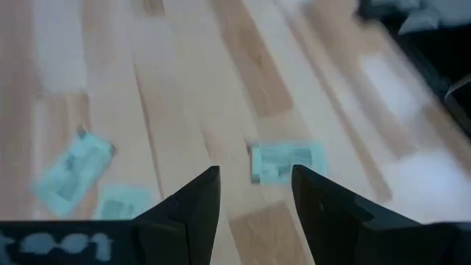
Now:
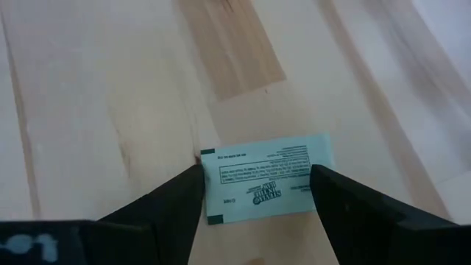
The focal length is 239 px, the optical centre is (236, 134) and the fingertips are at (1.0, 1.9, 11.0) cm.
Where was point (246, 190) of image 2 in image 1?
[275, 167]
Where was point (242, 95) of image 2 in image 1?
[271, 116]
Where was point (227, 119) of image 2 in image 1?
[264, 129]
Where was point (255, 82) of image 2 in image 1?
[278, 109]
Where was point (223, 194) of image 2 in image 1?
[261, 167]
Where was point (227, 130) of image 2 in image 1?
[264, 135]
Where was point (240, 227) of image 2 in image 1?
[269, 187]
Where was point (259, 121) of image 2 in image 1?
[281, 131]
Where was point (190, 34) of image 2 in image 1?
[242, 82]
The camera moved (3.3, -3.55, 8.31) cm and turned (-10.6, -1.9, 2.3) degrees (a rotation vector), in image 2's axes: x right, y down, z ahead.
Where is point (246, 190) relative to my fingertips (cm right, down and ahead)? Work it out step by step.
In image 1: (275, 167)
Lens distortion: small
Corrected for the turn = (275, 167) rotated by (10.6, 1.9, -2.3) degrees = (283, 121)
Shift in y = 121 - 190 = -69 px
Pixels from centre = 121 - 134 = -13 px
Depth = (focal length * move down - pixels from centre * move ahead) / shift = (239 * (-3.55) - (-13) * 8.31) / (-69) = (-848.45 - (-108.03)) / (-69) = -740.42 / (-69) = 10.7 cm
Right of the camera = (x - centre x) * depth / focal length = (246 - 236) * 10.7 / 239 = 0.4 cm
Down from the camera = (y - centre y) * depth / focal length = (190 - 134) * 10.7 / 239 = 2.5 cm
Offset = (right, down, depth) - fingertips = (0.4, 2.5, 10.7) - (1.0, 1.9, 11.0) = (-0.6, 0.6, -0.3) cm
If I closed now, would that point be between the fingertips? yes
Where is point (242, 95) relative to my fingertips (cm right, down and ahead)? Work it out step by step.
In image 1: (271, 116)
Lens distortion: small
Corrected for the turn = (271, 116) rotated by (10.6, 1.9, -2.3) degrees = (279, 69)
Shift in x = 279 - 242 = 37 px
Pixels from centre = 279 - 236 = 43 px
Depth = (focal length * move right - pixels from centre * move ahead) / shift = (239 * 3.3 - 43 * 8.31) / 37 = (788.7 - 357.33) / 37 = 431.37 / 37 = 11.7 cm
Right of the camera = (x - centre x) * depth / focal length = (242 - 236) * 11.7 / 239 = 0.3 cm
Down from the camera = (y - centre y) * depth / focal length = (95 - 134) * 11.7 / 239 = -1.9 cm
Offset = (right, down, depth) - fingertips = (0.3, -1.9, 11.7) - (1.0, 1.9, 11.0) = (-0.7, -3.8, 0.7) cm
If I closed now, would that point be between the fingertips? no
